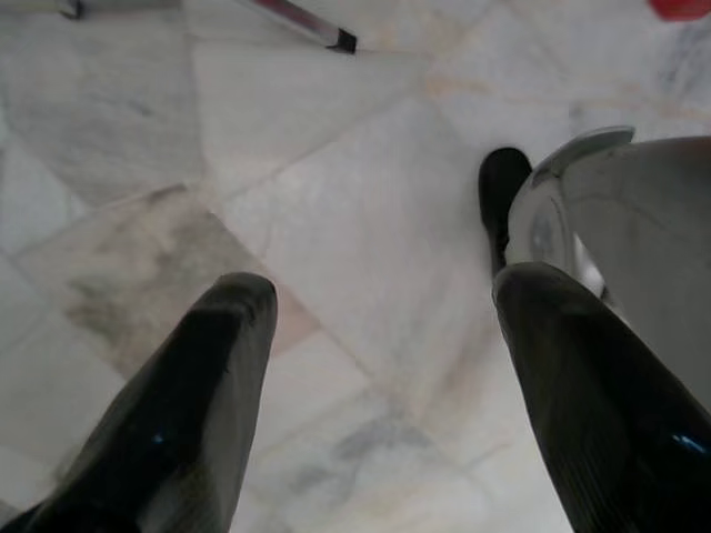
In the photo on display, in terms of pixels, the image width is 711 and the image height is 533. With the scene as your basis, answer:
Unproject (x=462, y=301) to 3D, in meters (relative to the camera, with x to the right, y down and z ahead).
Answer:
(0.140, 0.049, 0.628)

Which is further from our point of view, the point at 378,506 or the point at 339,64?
the point at 378,506

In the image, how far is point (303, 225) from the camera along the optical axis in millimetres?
639

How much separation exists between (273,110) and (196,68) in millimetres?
124

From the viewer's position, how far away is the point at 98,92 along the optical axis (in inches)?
25.45

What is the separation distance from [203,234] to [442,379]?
0.403 m

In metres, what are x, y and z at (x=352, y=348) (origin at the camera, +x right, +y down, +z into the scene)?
(-0.012, 0.119, 0.659)

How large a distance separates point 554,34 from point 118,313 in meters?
0.732

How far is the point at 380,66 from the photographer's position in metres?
0.592

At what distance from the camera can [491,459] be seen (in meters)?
0.659

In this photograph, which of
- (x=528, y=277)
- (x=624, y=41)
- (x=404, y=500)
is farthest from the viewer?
(x=404, y=500)

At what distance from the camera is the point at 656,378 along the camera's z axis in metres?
0.062

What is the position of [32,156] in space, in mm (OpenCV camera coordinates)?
(-495, -166, 679)

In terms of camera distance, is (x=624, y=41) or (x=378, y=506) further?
(x=378, y=506)

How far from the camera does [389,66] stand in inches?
23.26

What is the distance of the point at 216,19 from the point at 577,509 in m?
0.690

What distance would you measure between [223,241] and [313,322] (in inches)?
6.92

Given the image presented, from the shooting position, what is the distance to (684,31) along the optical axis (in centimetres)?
54.8

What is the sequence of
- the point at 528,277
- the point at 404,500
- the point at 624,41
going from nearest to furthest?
the point at 528,277, the point at 624,41, the point at 404,500

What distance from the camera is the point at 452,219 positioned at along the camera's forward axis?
0.613m

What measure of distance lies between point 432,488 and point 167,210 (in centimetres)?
57.1

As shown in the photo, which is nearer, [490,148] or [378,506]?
[490,148]

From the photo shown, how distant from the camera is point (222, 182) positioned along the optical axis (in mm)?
644
